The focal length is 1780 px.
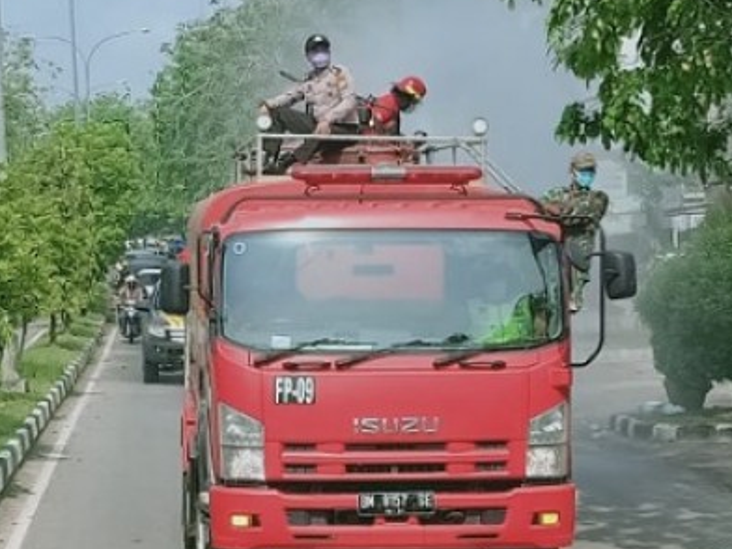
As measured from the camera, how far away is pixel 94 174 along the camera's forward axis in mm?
41396

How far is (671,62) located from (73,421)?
486 inches

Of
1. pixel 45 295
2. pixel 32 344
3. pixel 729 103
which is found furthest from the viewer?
pixel 32 344

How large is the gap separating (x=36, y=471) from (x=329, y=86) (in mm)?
6199

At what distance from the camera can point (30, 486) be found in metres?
15.7

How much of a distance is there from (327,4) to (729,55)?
30.1 m

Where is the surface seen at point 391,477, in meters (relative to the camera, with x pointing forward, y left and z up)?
(8.41, -0.12, -0.96)

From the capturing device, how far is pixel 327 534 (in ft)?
27.6

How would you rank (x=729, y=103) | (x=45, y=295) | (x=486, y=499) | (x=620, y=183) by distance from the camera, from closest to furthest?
1. (x=486, y=499)
2. (x=729, y=103)
3. (x=45, y=295)
4. (x=620, y=183)

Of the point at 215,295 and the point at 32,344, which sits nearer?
the point at 215,295

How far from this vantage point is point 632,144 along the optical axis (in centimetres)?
1151

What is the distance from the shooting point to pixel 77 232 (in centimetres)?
3088

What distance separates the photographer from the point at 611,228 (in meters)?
46.2

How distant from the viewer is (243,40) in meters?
41.6

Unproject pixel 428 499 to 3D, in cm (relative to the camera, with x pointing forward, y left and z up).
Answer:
(842, -30, -106)

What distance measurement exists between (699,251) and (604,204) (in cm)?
281

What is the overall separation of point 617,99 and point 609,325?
25210 mm

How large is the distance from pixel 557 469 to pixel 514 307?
0.83 metres

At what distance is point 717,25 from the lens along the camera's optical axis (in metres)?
11.7

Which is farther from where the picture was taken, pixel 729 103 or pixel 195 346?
pixel 729 103

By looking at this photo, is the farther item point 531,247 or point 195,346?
point 195,346

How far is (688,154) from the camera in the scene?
39.6 feet

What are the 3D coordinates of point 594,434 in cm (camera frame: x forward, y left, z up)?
(2000, -255, -178)
